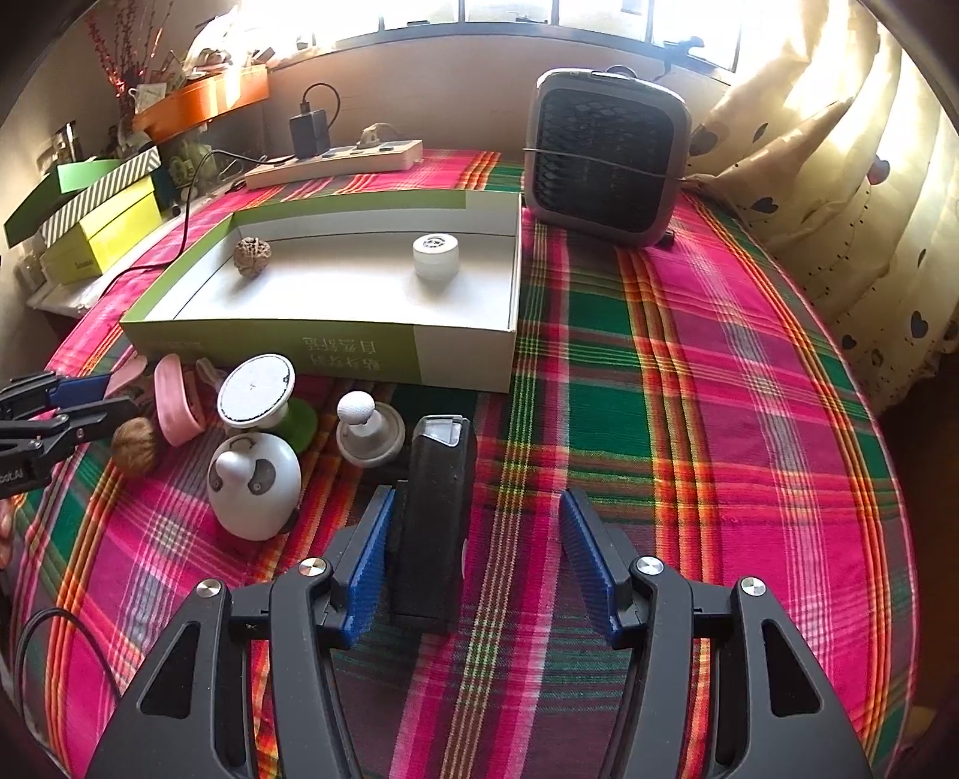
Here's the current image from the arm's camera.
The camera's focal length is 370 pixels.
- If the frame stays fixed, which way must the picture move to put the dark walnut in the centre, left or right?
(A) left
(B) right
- B
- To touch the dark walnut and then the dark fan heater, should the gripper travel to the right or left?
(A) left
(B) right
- B
